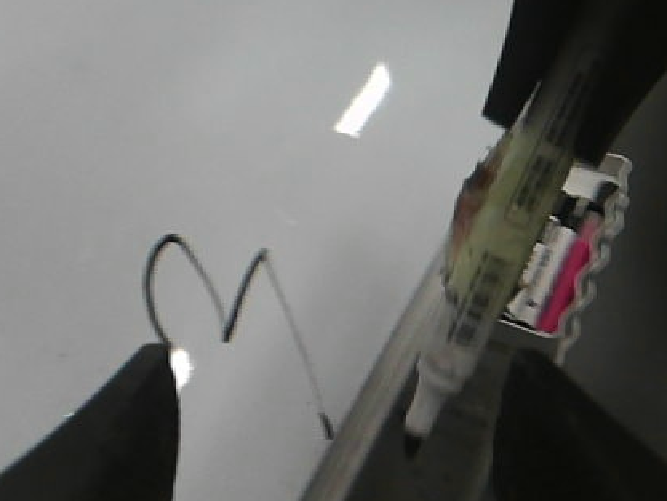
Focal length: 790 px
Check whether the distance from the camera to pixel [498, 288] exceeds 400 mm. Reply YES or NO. NO
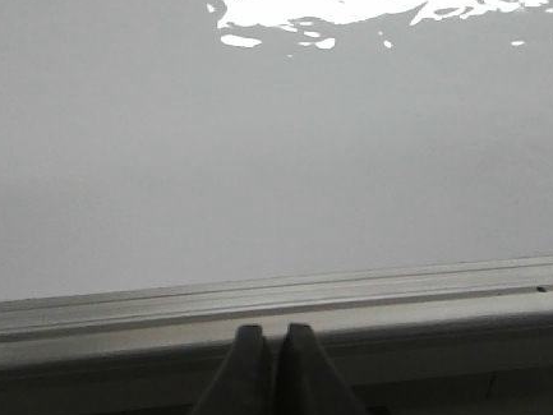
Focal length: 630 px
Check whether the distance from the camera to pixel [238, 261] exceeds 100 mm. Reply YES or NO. YES
